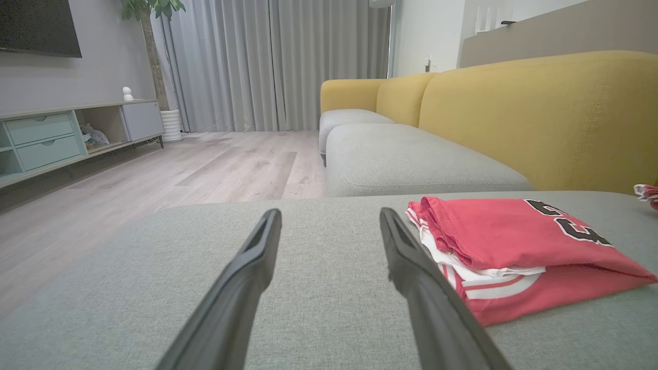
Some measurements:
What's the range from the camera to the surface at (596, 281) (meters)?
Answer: That's 0.231 meters.
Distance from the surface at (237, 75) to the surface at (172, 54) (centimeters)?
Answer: It comes to 88.2 centimeters.
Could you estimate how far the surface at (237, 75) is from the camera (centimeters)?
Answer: About 337.7 centimeters.
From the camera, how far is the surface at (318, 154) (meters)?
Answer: Roughly 2.297 meters.
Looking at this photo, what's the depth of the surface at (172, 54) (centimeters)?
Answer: Roughly 324.1 centimeters.
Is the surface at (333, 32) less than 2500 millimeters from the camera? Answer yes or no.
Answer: no
